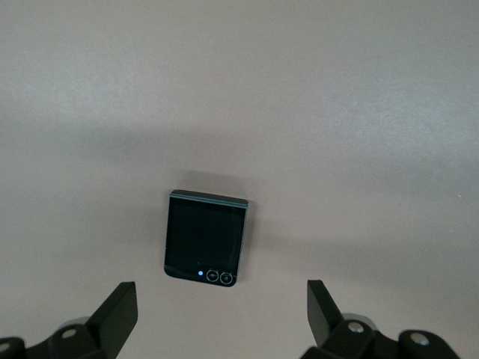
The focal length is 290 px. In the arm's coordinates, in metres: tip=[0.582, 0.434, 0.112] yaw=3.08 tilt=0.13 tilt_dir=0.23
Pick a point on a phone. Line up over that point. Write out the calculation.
Phone: pixel (206, 235)
Where the gripper would land: (241, 231)
Gap right in the image ~ -0.031 m
Gap up in the image ~ -0.005 m
Image right, in the arm's axes = (cos(yaw), sin(yaw)) = (cos(3.08), sin(3.08)) = (-0.998, 0.062)
Image up, in the arm's axes = (-sin(yaw), cos(yaw)) = (-0.062, -0.998)
Move = gap right * image right + gap up * image up = -0.031 * (-0.998, 0.062) + (-0.005) * (-0.062, -0.998) = (0.031, 0.003) m
Goal = tip + move = (0.582, 0.434) + (0.031, 0.003) = (0.613, 0.437) m
Length of the move = sqrt(0.031**2 + 0.003**2) = 0.031 m
Already lined up (within 0.02 m)? 0.031 >= 0.02, so no
